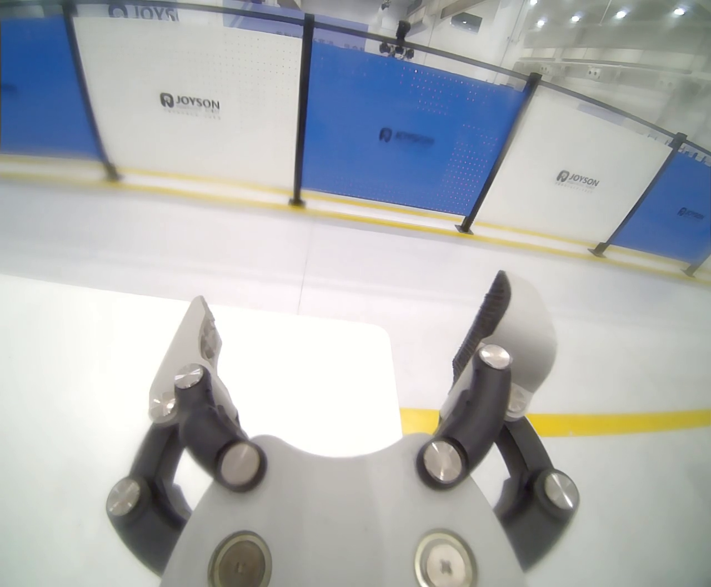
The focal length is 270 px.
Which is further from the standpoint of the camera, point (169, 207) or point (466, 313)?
point (169, 207)

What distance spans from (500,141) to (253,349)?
2.12 m

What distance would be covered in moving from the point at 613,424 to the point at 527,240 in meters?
1.52

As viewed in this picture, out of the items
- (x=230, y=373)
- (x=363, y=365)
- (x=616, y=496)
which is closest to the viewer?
(x=230, y=373)

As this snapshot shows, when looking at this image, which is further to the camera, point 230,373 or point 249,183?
point 249,183

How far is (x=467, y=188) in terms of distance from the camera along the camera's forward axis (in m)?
2.05

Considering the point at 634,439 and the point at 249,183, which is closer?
the point at 634,439

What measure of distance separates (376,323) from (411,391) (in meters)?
0.36

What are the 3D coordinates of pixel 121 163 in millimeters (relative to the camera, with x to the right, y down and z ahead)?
(-1694, -822, 1860)

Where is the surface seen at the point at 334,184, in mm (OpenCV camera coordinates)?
(-140, -692, 2008)

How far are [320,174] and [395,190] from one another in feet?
1.89

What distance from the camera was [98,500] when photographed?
0.794ft

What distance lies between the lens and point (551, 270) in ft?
6.42

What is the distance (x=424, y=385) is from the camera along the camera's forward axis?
1.12m

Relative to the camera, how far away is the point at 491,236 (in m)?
2.19

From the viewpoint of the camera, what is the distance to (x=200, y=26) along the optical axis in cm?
139.0

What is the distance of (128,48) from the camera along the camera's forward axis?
1.42 m

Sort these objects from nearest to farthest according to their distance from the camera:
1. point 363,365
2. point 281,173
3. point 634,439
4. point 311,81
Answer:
point 363,365
point 634,439
point 311,81
point 281,173

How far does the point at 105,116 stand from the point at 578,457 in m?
3.19

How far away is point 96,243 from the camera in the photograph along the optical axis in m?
1.36

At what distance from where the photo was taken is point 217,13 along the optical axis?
4.462 ft

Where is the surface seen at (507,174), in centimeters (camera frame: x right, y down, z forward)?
(116.4, -76.9, 198.8)

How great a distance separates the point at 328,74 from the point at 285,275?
123.2 centimetres
